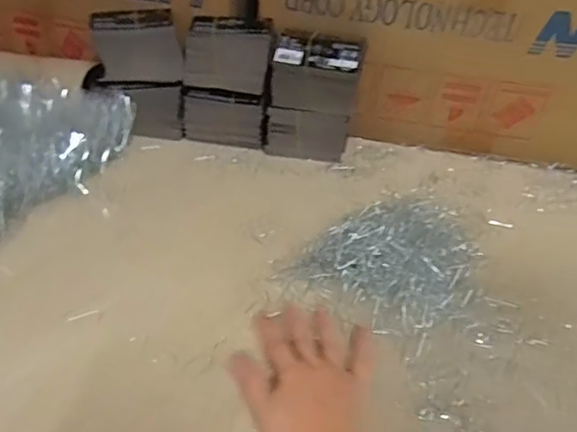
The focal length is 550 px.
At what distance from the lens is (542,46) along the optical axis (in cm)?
66.4

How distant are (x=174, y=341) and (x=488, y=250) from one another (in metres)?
0.348

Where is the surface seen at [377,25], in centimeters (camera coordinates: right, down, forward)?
(10.7, -23.2, 68.1)

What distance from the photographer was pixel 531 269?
22.96 inches

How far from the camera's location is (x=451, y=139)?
2.485 ft

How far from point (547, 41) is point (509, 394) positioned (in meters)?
0.425

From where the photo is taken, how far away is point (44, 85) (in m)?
0.705

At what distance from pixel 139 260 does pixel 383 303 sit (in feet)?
0.791

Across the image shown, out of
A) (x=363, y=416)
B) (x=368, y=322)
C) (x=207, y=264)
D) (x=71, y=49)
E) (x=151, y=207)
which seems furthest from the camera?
(x=71, y=49)

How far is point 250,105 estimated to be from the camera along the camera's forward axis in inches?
27.28

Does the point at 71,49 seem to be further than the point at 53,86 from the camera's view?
Yes

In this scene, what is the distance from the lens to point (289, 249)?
56.4cm

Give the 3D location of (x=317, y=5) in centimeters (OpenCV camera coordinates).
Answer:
(3.5, -25.9, 68.7)

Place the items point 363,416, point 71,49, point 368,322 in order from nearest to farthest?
point 363,416
point 368,322
point 71,49

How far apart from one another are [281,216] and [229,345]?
0.621ft

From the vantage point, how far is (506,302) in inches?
20.96

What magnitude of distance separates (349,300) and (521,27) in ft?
1.283

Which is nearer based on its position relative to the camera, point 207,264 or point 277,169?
point 207,264

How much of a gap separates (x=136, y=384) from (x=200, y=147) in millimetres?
363

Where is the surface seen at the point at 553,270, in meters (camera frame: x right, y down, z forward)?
(0.278, 0.058, 0.584)

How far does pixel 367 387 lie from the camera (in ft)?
1.389

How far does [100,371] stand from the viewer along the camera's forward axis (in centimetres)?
43.1

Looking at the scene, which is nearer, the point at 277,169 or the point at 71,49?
the point at 277,169
